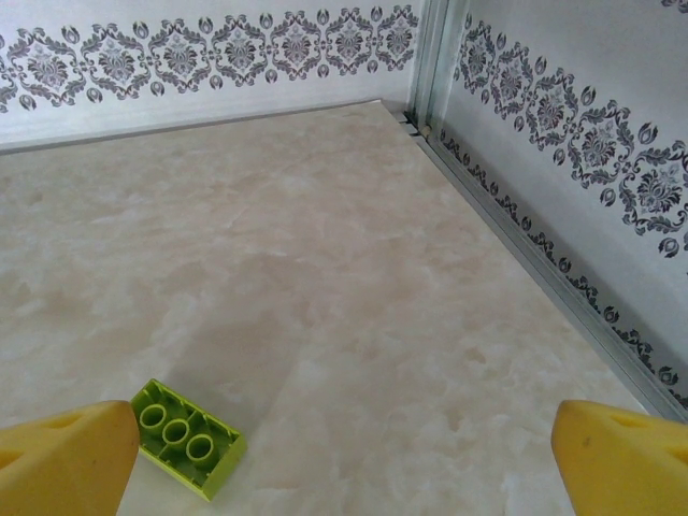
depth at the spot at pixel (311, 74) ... 47.8 centimetres
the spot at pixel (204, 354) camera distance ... 27.3 centimetres
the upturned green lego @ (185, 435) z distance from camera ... 21.4 centimetres
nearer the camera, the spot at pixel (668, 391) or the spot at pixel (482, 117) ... the spot at pixel (668, 391)
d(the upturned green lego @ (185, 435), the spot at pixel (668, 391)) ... 33.2 centimetres
